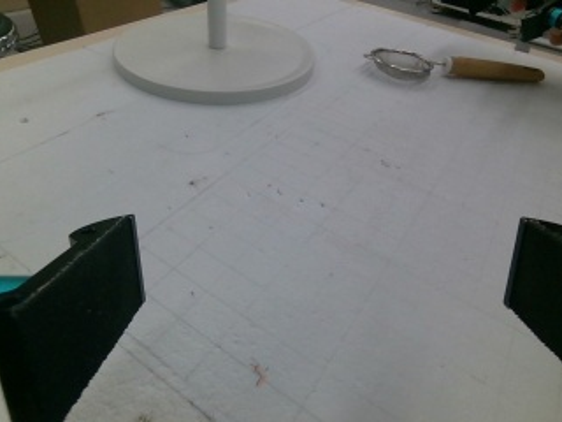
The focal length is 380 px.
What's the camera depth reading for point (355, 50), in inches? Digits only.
18.5

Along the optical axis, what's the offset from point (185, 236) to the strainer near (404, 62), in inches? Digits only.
8.3

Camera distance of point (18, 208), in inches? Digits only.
9.1

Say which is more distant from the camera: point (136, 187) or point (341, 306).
point (136, 187)

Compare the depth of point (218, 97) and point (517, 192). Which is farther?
point (218, 97)

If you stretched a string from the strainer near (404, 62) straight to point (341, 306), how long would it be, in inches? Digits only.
13.5

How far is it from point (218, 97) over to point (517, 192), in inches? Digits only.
10.1

